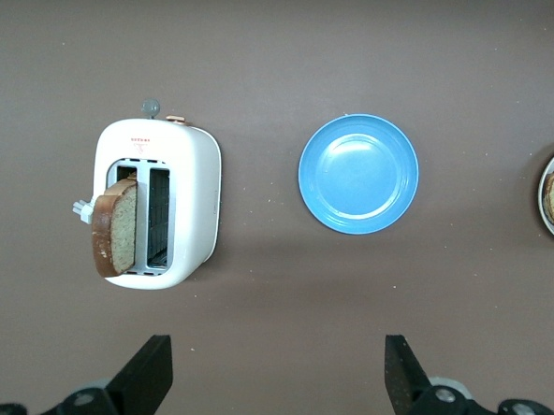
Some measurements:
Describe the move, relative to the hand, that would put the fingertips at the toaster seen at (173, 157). 0.152 m left, then 0.097 m up, then 0.298 m forward
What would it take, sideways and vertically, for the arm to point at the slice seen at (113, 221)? 0.199 m left, then 0.025 m up
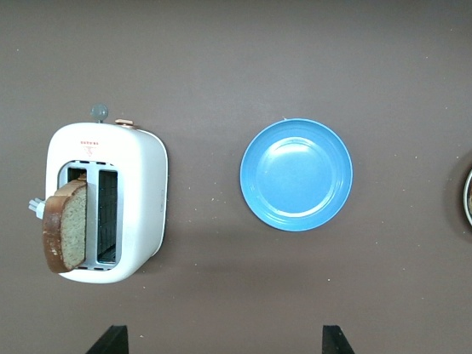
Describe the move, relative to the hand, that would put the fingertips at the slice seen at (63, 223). 0.204 m left, then 0.025 m up, then 0.219 m forward
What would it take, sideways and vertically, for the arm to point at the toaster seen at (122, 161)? 0.156 m left, then 0.100 m up
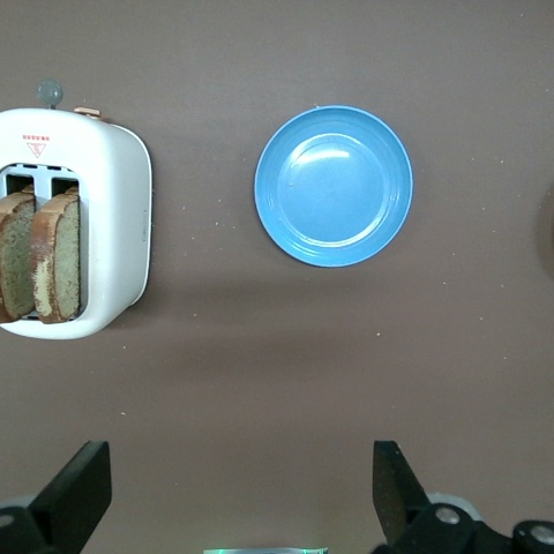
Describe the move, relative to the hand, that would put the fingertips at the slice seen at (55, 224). 0.165 m left, then 0.091 m up, then 0.205 m forward
